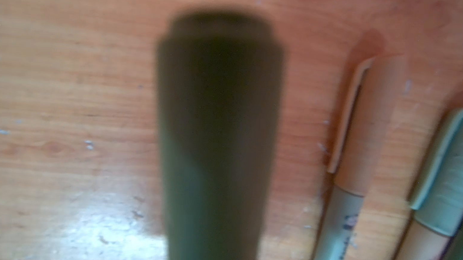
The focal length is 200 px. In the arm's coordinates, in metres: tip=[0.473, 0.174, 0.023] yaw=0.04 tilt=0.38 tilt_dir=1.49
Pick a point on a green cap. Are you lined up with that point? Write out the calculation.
Green cap: at (445, 178)
Spot straight below the gripper: (207, 222)
Gap right in the image ≈ 0.106 m
Gap up in the image ≈ 0.024 m
Image right, in the arm's axes = (cos(yaw), sin(yaw)) = (cos(0.04), sin(0.04)) = (0.999, 0.040)
Image up, in the arm's axes = (-sin(yaw), cos(yaw)) = (-0.040, 0.999)
Move = gap right * image right + gap up * image up = 0.106 * (0.999, 0.040) + 0.024 * (-0.040, 0.999) = (0.105, 0.028) m
New position = tip + move = (0.473, 0.174) + (0.105, 0.028) = (0.578, 0.202) m
Distance to move = sqrt(0.105^2 + 0.028^2) = 0.109 m
Lined up (within 0.02 m)? 0.109 >= 0.02, so no
